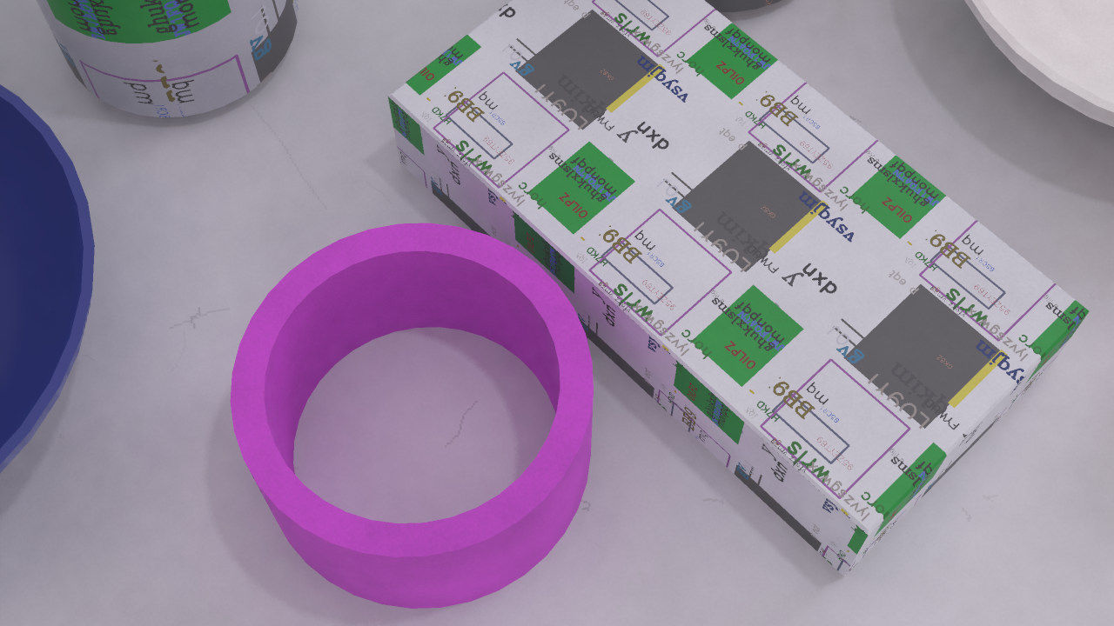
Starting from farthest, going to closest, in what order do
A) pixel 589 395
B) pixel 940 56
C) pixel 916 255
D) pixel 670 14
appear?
pixel 940 56 → pixel 670 14 → pixel 916 255 → pixel 589 395

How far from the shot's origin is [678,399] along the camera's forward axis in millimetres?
433

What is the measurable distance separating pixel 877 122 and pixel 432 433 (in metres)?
0.17

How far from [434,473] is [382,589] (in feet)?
0.14

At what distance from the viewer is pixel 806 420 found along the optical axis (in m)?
0.41

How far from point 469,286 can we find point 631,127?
6.6 cm

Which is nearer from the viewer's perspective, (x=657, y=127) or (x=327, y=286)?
(x=327, y=286)

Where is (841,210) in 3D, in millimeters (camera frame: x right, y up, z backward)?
(79, 28, -432)

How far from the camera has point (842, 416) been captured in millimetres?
405

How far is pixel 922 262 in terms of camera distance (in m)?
0.42

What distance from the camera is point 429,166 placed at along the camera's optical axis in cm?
46.4

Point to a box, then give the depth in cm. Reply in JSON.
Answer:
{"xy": [738, 250], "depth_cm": 42.7}

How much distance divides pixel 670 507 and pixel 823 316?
6.9 centimetres

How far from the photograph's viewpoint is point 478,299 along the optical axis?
436 mm

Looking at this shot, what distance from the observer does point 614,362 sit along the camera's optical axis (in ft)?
1.49

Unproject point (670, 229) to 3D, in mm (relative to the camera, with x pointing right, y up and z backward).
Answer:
(31, 23, -430)

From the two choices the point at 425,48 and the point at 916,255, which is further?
the point at 425,48

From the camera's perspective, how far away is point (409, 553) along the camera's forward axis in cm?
38.1
